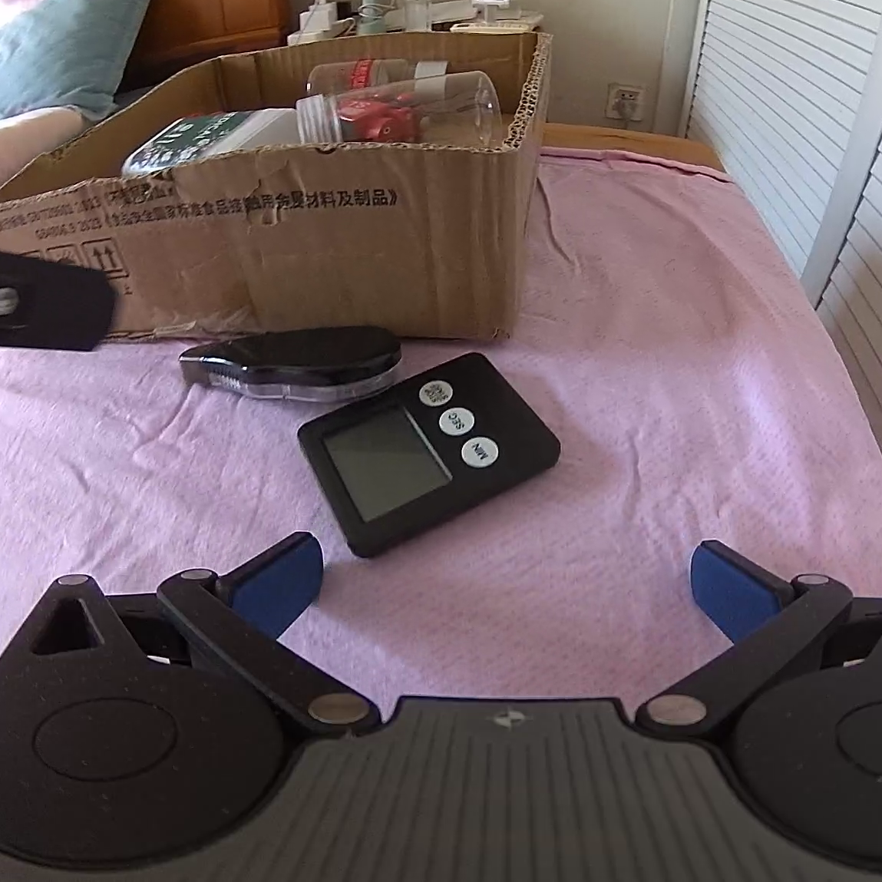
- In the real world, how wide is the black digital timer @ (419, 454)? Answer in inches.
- 2.7 in
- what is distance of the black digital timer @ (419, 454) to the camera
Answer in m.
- 0.169 m
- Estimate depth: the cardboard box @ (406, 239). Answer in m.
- 0.175 m
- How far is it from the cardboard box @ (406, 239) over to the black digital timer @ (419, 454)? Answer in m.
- 0.068 m
